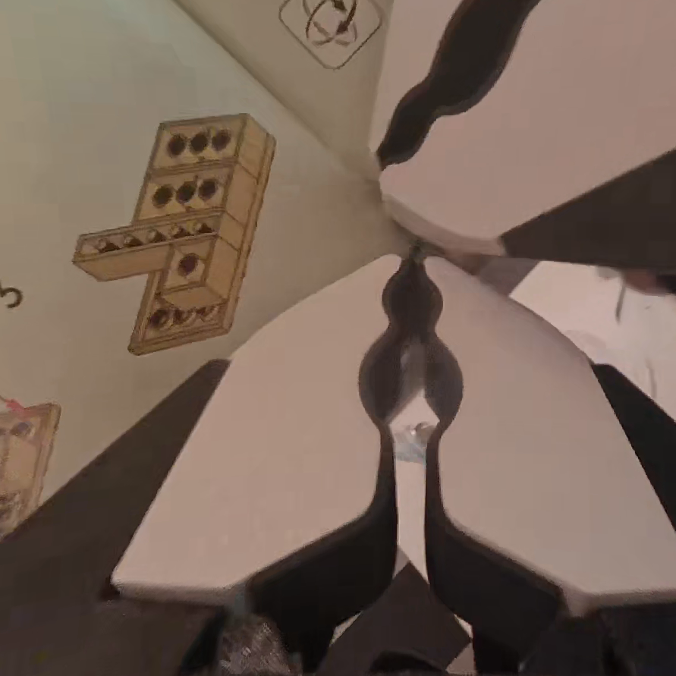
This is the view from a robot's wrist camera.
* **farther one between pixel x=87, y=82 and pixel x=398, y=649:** pixel x=398, y=649
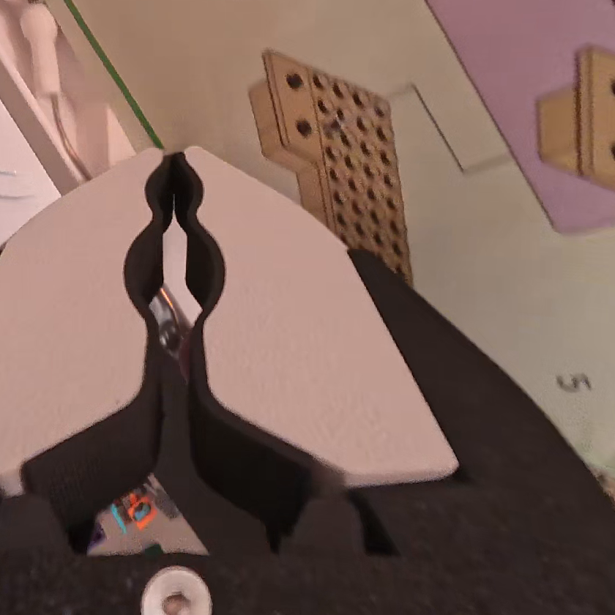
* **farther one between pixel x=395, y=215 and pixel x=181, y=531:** pixel x=181, y=531
